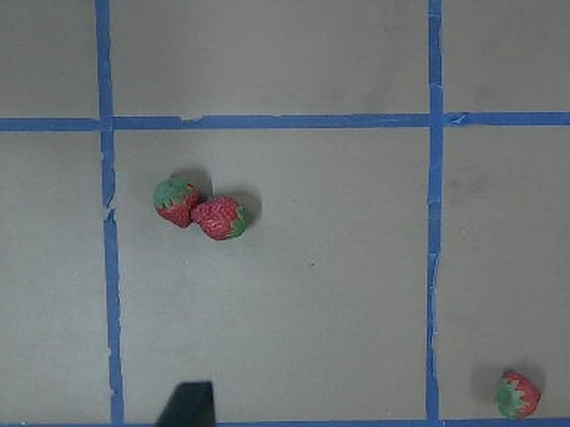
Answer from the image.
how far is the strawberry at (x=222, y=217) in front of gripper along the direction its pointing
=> ~31.4 cm
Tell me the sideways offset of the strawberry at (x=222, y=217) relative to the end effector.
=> left by 11.6 cm
